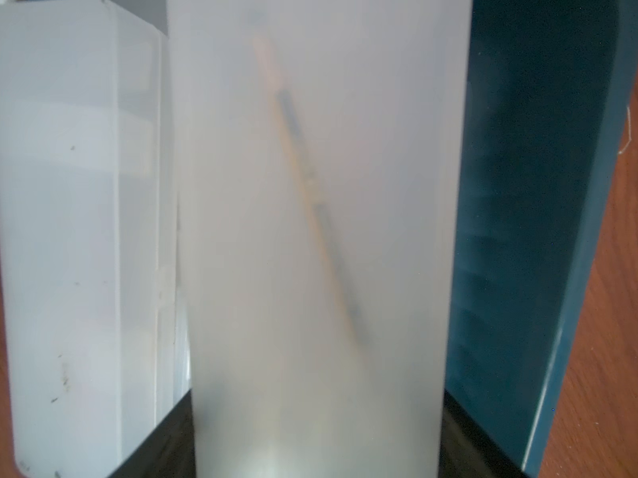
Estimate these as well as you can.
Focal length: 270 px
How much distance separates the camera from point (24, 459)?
13.2cm.
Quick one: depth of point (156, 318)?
13.1cm.
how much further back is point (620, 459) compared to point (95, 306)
6.9cm.
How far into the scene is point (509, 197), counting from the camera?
13.9cm.
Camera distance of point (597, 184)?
9.9cm.
